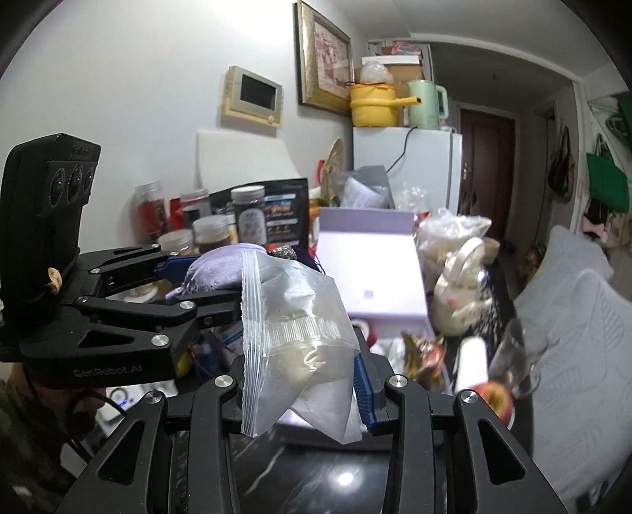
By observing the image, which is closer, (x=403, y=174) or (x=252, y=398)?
(x=252, y=398)

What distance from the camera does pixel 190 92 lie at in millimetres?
404

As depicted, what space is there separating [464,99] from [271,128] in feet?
11.15

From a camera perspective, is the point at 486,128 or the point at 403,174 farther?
the point at 486,128

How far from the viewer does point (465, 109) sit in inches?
97.99

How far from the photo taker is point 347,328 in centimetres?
10.0

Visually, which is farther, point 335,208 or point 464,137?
point 464,137

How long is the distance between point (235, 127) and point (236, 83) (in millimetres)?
129

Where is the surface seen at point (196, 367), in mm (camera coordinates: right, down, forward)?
(-205, 176, 378)

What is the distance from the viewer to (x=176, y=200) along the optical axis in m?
0.46

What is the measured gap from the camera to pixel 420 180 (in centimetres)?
94.9

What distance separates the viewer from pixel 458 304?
0.37 metres

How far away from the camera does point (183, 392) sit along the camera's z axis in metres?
0.33

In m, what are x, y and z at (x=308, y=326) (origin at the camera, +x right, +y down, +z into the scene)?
(-0.001, 0.022, 0.092)

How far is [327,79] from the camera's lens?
0.79 meters

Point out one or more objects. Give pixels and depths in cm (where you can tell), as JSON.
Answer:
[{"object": "dark marble table", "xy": [316, 471], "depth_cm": 22.6}, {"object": "clear plastic zip bag", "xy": [300, 340]}]

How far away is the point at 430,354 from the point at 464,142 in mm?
3845

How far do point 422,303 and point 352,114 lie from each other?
0.96m
